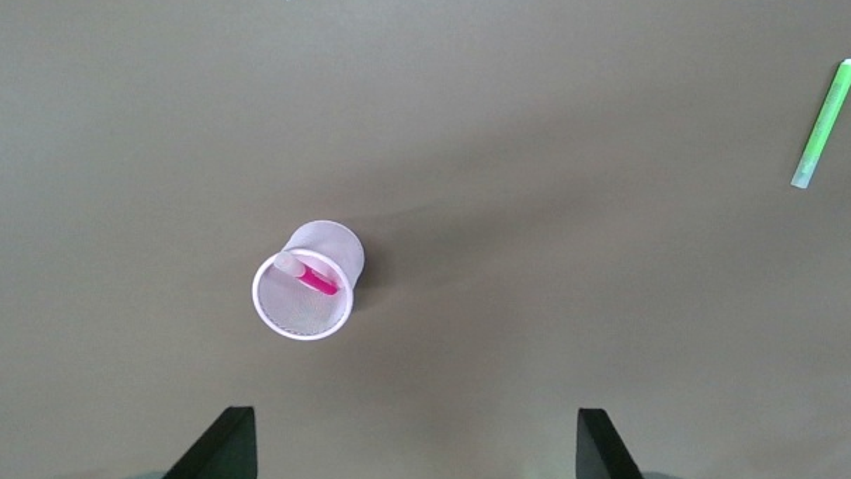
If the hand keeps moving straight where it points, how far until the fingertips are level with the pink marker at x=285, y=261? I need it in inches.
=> Approx. 12.3 in.
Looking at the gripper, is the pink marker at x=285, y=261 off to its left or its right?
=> Confirmed: left.
